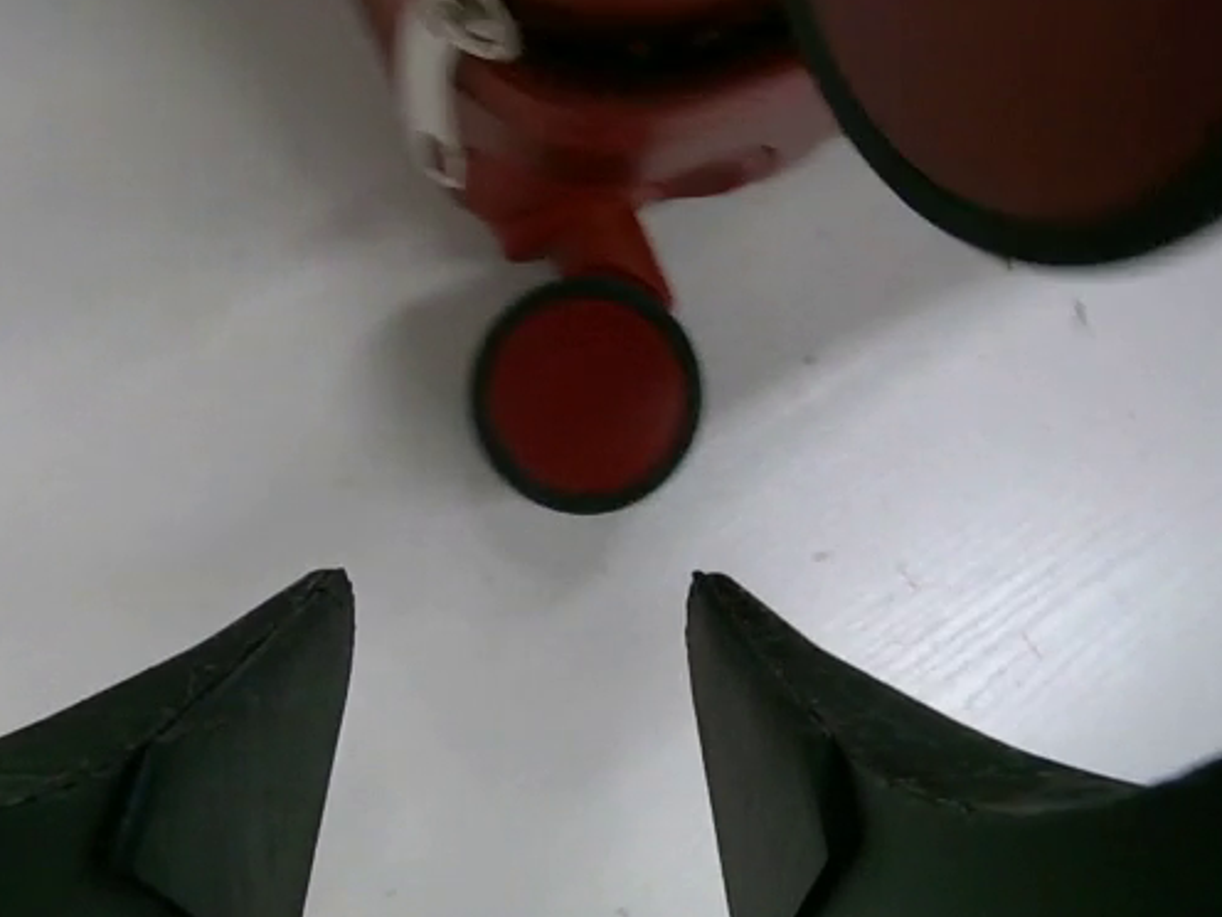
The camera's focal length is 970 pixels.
Does the wheel at [585, 405] fit in 0.02 m of space side to side? No.
